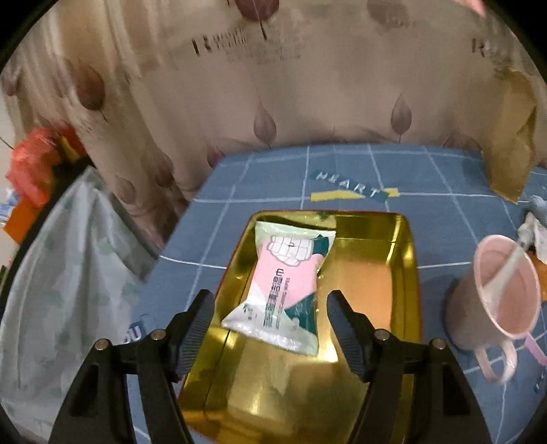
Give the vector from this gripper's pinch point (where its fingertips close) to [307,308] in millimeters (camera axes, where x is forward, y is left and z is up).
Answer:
(41, -33, -29)

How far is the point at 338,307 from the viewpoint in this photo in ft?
0.315

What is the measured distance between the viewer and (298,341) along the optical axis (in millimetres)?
161

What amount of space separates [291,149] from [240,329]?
14.16 inches

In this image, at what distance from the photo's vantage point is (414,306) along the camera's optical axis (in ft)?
0.441

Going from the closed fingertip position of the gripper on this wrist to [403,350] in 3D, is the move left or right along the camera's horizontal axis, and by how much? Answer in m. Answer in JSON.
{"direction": "right", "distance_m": 0.051}

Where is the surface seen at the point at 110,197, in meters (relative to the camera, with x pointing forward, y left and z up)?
(0.492, 0.478, 0.115)

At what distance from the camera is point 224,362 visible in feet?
0.587

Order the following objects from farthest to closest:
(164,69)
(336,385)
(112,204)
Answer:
(112,204) → (164,69) → (336,385)

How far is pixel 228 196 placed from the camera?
355 millimetres

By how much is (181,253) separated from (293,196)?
7.50 inches

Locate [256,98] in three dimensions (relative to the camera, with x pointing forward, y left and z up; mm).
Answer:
(342, 25, 265)

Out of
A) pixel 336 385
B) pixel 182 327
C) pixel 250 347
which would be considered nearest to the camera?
pixel 182 327

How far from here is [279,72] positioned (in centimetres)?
29.2

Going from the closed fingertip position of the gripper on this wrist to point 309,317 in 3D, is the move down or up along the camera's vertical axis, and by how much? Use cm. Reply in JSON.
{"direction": "down", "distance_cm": 3.6}

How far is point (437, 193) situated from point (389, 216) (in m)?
0.153

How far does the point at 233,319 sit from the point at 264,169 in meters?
0.290

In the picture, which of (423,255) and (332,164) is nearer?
(423,255)

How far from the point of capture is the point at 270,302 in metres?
0.176

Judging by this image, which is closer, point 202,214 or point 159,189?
point 202,214

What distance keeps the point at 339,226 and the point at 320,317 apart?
4.04 inches

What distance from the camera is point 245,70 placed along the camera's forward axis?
29.4 centimetres

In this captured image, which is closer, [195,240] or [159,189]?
[195,240]

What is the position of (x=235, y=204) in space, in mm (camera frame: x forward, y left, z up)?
(337, 55, 50)

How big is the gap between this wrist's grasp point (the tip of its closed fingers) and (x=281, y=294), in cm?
5.3

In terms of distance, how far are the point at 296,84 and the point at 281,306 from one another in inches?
14.26

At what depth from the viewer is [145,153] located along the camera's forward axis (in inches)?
18.51
